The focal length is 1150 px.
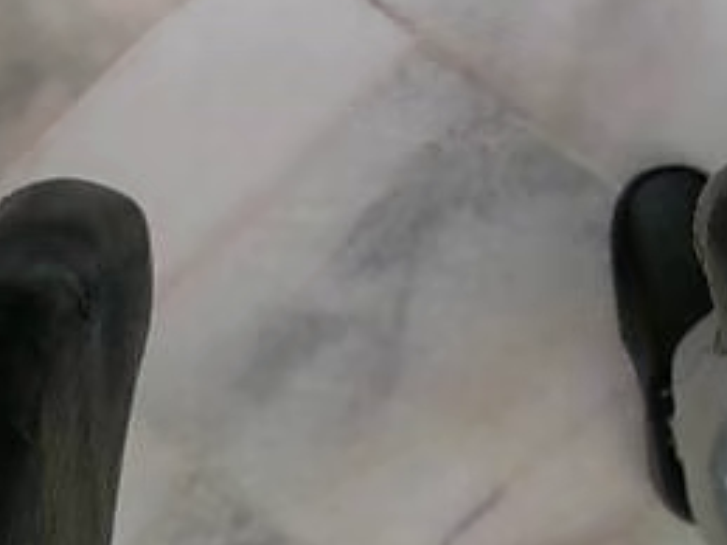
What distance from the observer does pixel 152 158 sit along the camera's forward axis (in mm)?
681

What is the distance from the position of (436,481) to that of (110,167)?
26.7 cm

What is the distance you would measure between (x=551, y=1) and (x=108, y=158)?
0.278m

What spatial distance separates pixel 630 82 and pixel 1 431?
1.963 ft

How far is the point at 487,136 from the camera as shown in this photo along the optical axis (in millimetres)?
645

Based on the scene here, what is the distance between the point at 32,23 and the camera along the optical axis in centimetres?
68.3

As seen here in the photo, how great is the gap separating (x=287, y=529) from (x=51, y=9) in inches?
13.45

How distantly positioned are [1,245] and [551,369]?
0.591 meters

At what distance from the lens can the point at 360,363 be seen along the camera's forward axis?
67.5 centimetres

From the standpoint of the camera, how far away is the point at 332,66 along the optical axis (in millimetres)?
654

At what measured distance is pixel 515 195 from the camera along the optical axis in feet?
2.122

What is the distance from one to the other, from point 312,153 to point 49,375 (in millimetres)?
596

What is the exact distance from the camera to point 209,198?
2.223 feet

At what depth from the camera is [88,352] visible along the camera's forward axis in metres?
0.079

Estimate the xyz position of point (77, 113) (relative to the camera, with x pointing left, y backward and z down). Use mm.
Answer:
(173, -686, -96)

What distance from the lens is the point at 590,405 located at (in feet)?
2.152

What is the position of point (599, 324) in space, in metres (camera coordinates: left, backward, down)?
(-0.132, -0.649, 0.028)

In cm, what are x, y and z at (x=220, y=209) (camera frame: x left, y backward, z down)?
(8.4, -67.7, -3.8)
